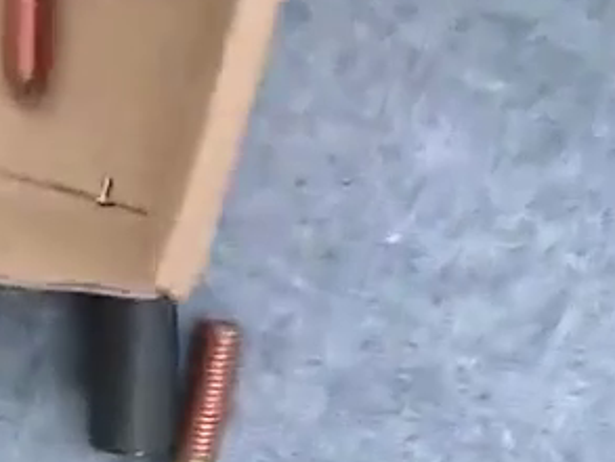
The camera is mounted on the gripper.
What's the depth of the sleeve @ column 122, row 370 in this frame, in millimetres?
190 millimetres, roughly.
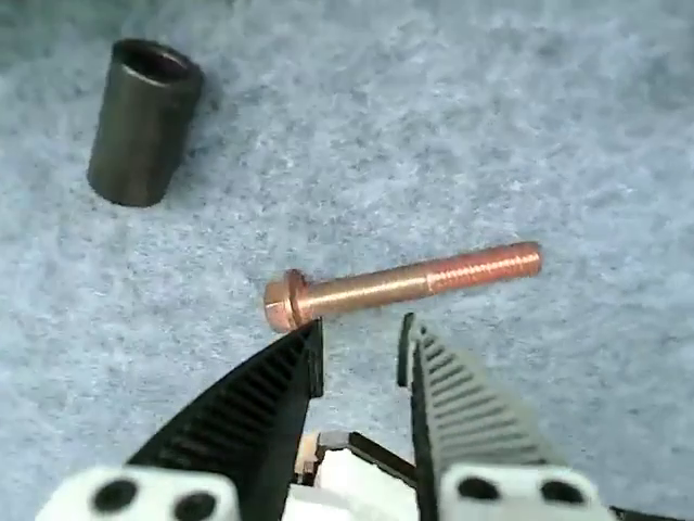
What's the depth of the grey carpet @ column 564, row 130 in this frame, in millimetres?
107 millimetres, roughly.
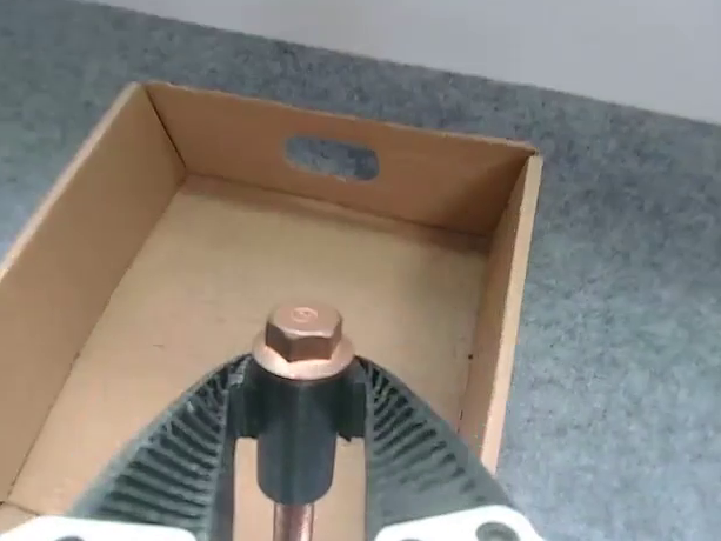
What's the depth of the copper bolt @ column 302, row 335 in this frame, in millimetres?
106 millimetres, roughly.
